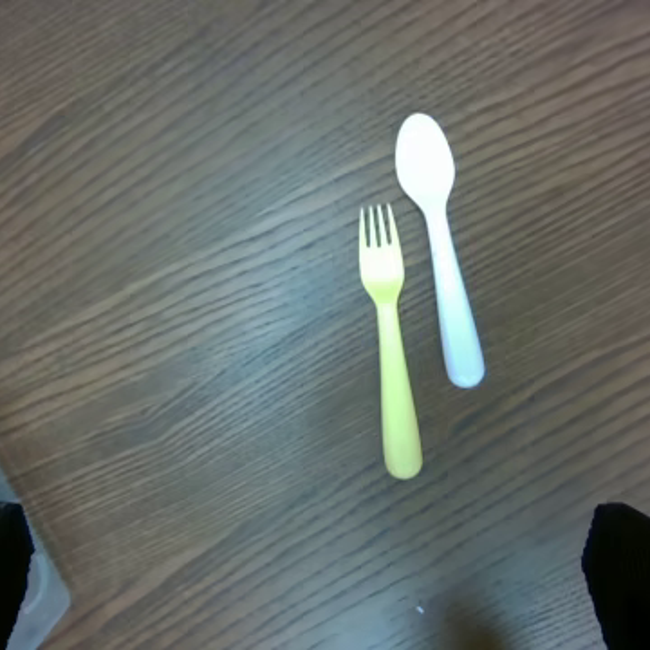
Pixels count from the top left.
(1) To retreat from the white handle, should a gripper at the image's centre head right or left in the picture?
[a] left [b] right
Solution: a
(2) Seen from the camera, would moving rightward make the gripper's sideways miss of the white handle worse?
[a] yes [b] no
Solution: b
